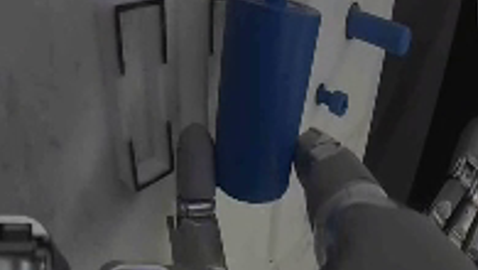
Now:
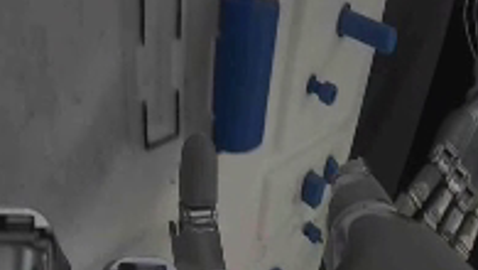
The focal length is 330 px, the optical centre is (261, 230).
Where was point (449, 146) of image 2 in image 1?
[471, 158]
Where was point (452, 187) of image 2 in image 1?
[476, 202]
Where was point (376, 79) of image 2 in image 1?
[387, 86]
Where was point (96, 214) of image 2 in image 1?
[87, 263]
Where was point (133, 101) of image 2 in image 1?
[117, 139]
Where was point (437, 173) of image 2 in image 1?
[460, 188]
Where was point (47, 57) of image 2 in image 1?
[14, 101]
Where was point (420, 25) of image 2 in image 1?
[430, 21]
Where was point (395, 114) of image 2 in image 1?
[408, 115]
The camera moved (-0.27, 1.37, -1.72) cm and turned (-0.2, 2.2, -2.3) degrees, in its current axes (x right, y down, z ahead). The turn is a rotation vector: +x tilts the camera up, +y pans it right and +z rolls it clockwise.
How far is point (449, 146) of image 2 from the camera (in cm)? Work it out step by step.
Same point in image 1: (471, 158)
Lens distortion: too large to triangulate
Estimated depth ≈ 29.7 cm
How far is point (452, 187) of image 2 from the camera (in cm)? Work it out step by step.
Same point in image 1: (476, 202)
Lens distortion: too large to triangulate
Estimated depth ≈ 29.0 cm
